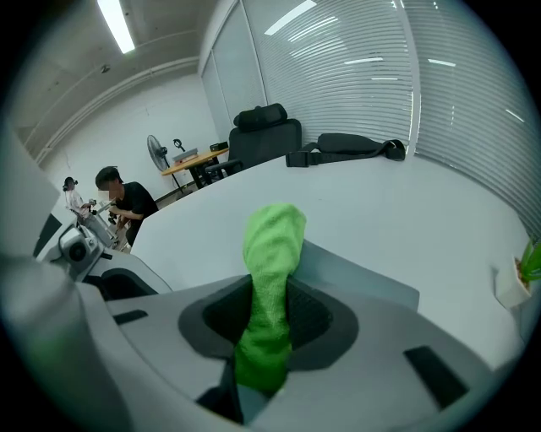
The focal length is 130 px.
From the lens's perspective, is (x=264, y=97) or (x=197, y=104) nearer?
(x=264, y=97)

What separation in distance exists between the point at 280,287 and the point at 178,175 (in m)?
3.50

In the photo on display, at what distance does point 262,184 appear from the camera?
0.32 metres

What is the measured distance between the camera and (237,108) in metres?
1.32

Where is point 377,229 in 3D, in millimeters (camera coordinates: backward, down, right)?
(-141, 21, 145)

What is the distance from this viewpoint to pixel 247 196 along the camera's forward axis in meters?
0.28

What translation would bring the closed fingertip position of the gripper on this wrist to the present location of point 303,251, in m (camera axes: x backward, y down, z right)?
(-0.025, -0.013, 0.043)

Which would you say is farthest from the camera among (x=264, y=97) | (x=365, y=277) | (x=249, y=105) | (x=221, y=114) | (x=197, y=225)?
(x=221, y=114)

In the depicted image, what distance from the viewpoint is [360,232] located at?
147 millimetres

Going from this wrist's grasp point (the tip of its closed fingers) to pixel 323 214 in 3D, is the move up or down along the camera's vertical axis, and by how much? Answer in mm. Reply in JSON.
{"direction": "up", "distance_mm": 52}

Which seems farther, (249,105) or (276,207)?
(249,105)

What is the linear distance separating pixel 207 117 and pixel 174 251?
3355 mm

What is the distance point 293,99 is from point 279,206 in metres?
1.02

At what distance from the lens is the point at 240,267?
5.66 inches

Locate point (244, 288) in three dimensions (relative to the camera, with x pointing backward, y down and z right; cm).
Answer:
(-8.4, 5.4, -1.8)

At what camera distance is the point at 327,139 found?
42.4cm

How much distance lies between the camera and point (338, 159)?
0.37 m

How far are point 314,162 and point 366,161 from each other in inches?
7.21

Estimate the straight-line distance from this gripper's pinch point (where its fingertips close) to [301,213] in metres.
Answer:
0.07

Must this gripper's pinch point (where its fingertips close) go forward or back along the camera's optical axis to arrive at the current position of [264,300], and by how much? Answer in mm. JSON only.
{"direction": "back", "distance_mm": 19}

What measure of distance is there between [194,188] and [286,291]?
3.08m

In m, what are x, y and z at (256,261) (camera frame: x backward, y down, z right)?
(-0.099, 0.038, -0.011)

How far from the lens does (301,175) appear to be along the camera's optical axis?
318mm

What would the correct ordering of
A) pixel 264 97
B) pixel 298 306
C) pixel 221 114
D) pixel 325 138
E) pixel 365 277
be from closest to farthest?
pixel 298 306 < pixel 365 277 < pixel 325 138 < pixel 264 97 < pixel 221 114

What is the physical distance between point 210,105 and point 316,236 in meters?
3.34

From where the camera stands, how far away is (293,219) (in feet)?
0.39

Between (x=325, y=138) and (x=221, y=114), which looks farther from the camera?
(x=221, y=114)
